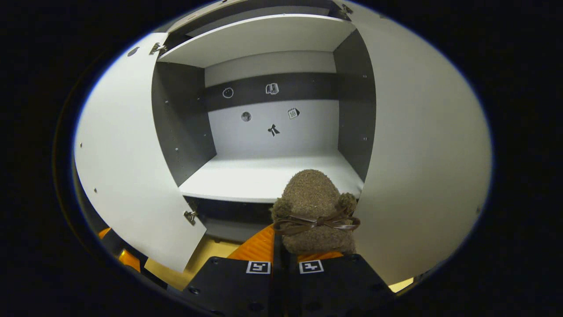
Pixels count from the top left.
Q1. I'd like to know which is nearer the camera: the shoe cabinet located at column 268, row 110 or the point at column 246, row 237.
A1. point at column 246, row 237

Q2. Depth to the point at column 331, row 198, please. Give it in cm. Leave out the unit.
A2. 13.8

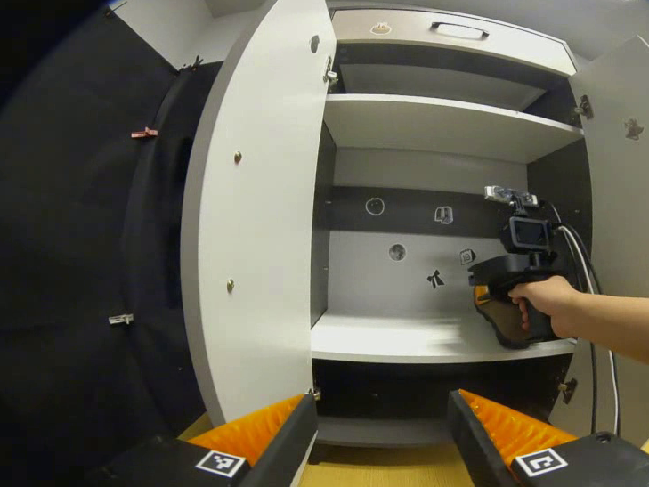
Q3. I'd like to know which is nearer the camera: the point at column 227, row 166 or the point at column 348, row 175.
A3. point at column 227, row 166

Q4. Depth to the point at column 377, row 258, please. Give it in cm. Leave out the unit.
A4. 67.8

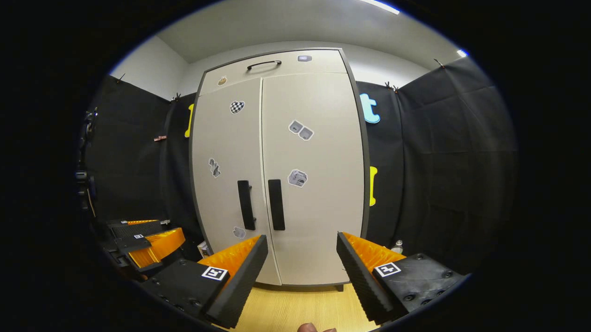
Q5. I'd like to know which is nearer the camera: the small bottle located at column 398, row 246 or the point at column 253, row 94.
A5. point at column 253, row 94

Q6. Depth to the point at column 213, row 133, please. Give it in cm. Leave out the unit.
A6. 39.5

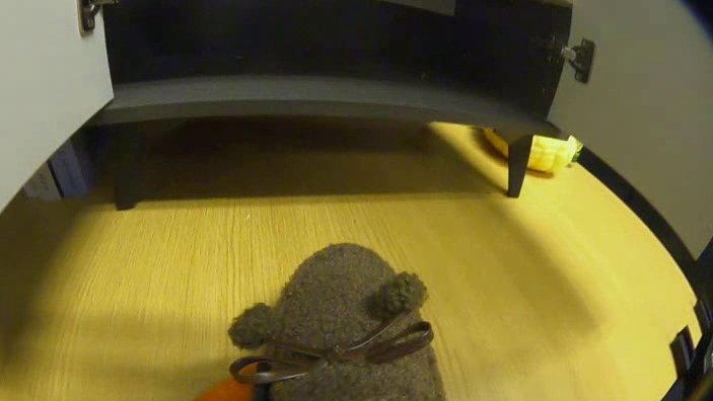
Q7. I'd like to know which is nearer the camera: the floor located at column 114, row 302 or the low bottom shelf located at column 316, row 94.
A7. floor

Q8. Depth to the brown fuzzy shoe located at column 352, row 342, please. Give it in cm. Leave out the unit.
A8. 12.1

